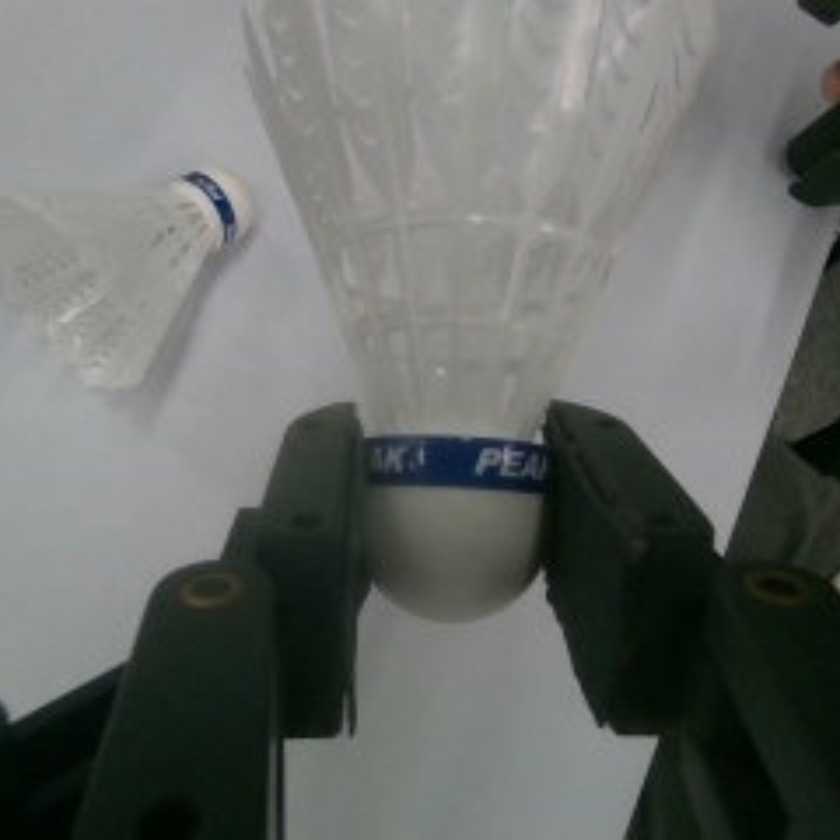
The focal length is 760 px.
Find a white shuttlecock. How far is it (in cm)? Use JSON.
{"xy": [103, 250], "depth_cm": 19.4}
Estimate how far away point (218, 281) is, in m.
0.262
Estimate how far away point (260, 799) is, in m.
0.048
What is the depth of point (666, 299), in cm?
31.9
